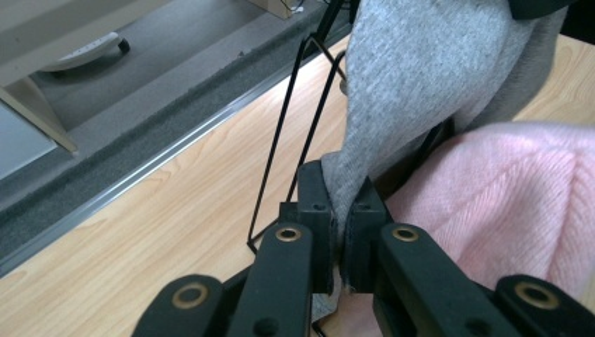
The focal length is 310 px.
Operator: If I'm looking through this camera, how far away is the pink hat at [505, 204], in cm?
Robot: 10 cm
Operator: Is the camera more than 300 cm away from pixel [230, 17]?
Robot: no
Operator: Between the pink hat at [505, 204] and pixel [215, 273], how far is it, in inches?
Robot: 10 in
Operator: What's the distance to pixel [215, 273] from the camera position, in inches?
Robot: 11 in
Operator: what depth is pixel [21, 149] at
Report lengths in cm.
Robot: 106 cm
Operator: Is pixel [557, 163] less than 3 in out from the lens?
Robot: no
